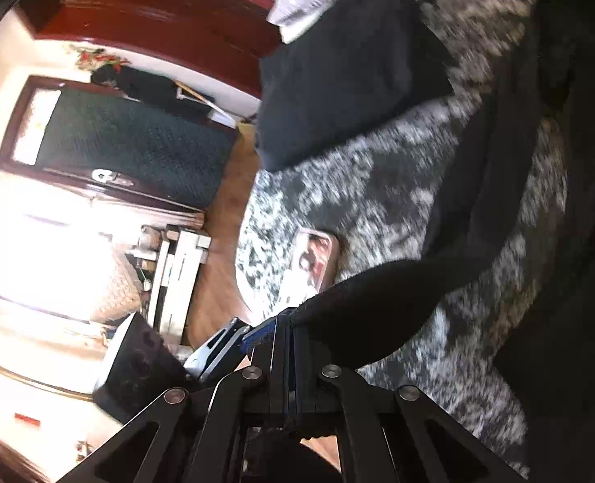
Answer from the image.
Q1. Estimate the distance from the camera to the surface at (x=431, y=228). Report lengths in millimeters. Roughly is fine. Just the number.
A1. 193

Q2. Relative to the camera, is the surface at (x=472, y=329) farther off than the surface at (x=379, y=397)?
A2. Yes

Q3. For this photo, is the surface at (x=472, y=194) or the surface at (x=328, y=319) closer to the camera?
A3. surface at (x=328, y=319)

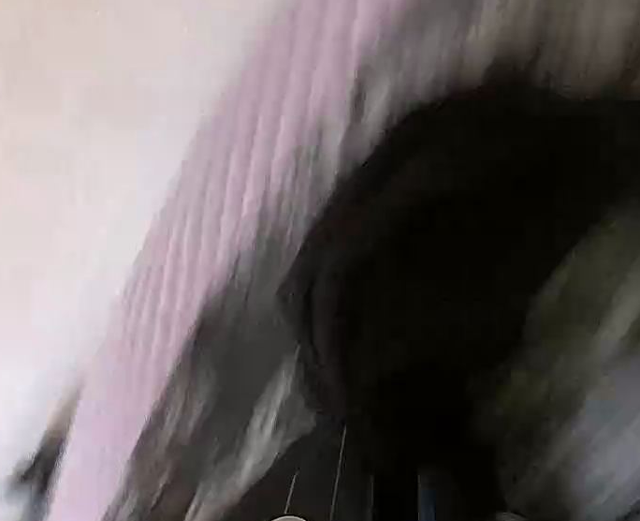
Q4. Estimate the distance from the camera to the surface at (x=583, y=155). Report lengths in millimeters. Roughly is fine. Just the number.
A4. 101

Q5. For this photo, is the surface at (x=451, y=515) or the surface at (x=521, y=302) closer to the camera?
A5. surface at (x=451, y=515)

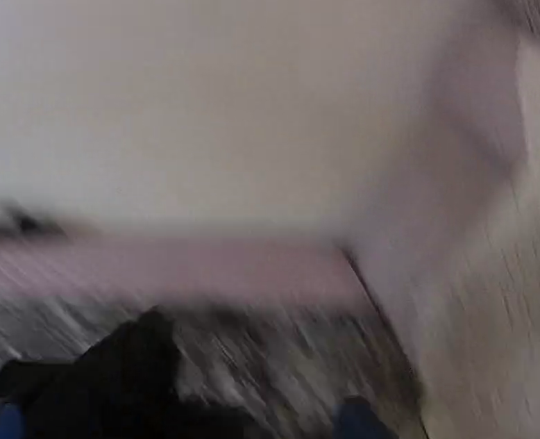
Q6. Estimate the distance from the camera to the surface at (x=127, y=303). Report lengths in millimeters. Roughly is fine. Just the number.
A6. 657

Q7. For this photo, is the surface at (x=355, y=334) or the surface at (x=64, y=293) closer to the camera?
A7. surface at (x=64, y=293)

